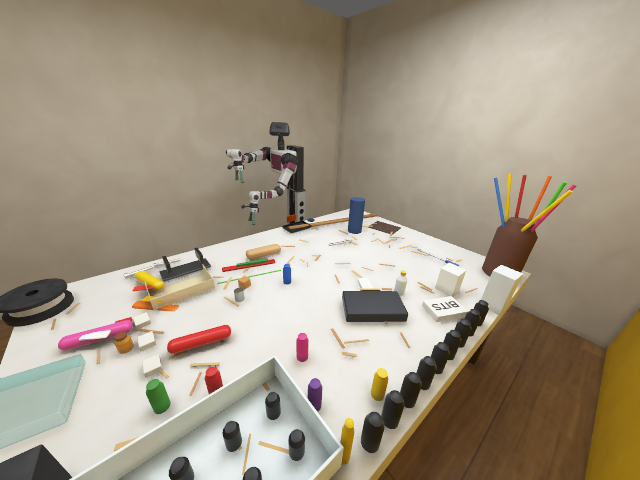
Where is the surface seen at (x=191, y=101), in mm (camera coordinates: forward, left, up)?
(2222, 1171, 1262)

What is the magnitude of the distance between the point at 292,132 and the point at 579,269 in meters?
3.013

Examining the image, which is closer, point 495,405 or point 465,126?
point 495,405

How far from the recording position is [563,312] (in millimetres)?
2042

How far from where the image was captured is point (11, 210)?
177.7 cm

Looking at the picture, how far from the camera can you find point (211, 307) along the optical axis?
1.112m

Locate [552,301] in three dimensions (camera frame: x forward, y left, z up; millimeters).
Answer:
(2079, -1982, -524)

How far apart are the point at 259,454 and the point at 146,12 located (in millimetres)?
2827

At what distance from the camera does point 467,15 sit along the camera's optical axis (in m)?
2.020

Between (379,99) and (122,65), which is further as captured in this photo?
(379,99)

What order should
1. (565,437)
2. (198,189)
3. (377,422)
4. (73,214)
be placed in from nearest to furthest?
(377,422) < (565,437) < (73,214) < (198,189)

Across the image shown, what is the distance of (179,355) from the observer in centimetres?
88.0

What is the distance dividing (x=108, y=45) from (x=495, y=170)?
321.9 centimetres

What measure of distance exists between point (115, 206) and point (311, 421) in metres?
2.446

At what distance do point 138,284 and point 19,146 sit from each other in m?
1.525

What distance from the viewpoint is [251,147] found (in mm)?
2723

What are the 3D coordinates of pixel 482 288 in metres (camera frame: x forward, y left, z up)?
(1.310, -0.873, -0.261)

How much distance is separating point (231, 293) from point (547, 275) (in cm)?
250.9

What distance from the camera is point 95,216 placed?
2.088 meters

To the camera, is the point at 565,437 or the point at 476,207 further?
the point at 476,207

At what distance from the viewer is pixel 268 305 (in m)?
1.137

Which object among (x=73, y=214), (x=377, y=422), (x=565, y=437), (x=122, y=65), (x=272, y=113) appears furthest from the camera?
(x=272, y=113)

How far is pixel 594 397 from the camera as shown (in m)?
1.550
